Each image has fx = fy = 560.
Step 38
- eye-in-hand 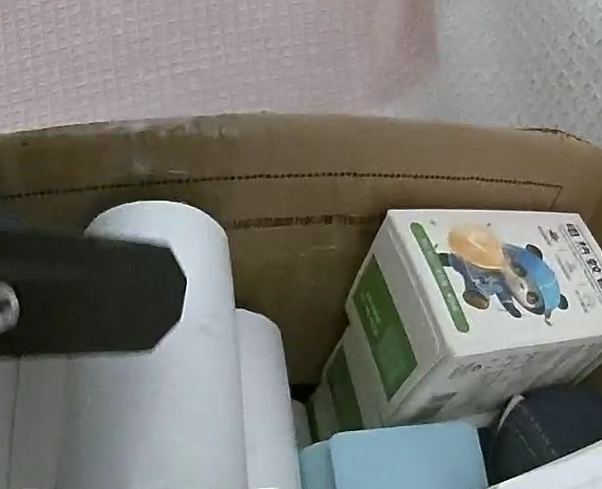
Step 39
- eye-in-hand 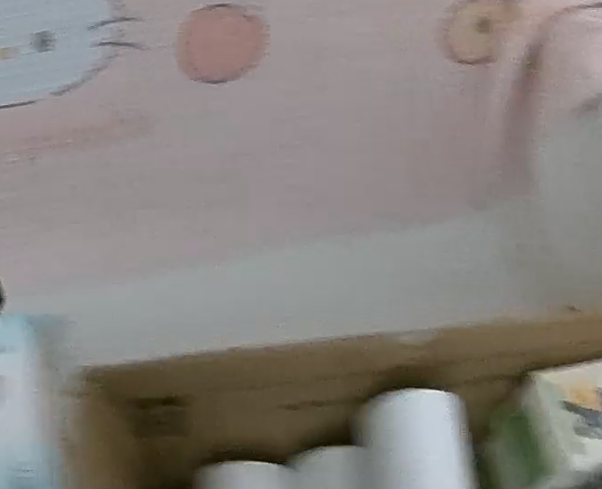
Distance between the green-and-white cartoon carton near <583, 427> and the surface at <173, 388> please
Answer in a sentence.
The 3D distance between the green-and-white cartoon carton near <583, 427> and the surface at <173, 388> comes to 18.1 cm.
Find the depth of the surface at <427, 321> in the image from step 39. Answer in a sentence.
The scene depth at the surface at <427, 321> in the image from step 39 is 43.4 cm.
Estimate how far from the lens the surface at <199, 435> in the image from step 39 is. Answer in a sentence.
From the lens, the surface at <199, 435> in the image from step 39 is about 20.6 cm away.
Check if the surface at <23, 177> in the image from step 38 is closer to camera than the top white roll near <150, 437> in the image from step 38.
No.
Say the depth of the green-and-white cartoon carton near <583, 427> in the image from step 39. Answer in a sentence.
The camera is separated from the green-and-white cartoon carton near <583, 427> in the image from step 39 by 21.9 cm.
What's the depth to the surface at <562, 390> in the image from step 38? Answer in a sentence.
From where the picture was taken, the surface at <562, 390> in the image from step 38 is about 18.1 cm away.
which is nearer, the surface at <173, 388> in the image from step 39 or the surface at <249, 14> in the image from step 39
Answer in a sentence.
In the comparison between the surface at <173, 388> in the image from step 39 and the surface at <249, 14> in the image from step 39, the closer to the camera is the surface at <173, 388> in the image from step 39.
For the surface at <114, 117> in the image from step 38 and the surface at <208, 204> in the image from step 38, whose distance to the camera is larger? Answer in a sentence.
Measured from the camera, the farther of the surface at <114, 117> in the image from step 38 and the surface at <208, 204> in the image from step 38 is the surface at <114, 117> in the image from step 38.
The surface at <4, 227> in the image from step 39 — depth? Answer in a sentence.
The surface at <4, 227> in the image from step 39 has a depth from the camera of 48.1 cm.
